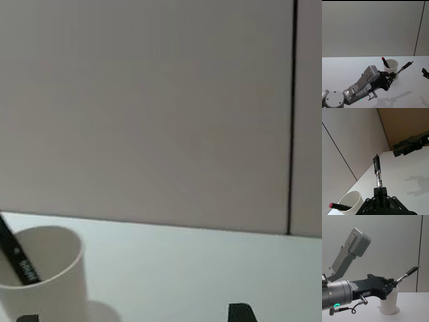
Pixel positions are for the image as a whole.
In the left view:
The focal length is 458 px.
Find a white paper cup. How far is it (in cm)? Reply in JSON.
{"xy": [43, 291], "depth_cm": 35.6}
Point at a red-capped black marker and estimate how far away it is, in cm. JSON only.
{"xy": [11, 245], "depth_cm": 39.8}
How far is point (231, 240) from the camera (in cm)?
54.3
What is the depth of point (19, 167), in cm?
63.0
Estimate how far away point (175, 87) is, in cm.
48.9
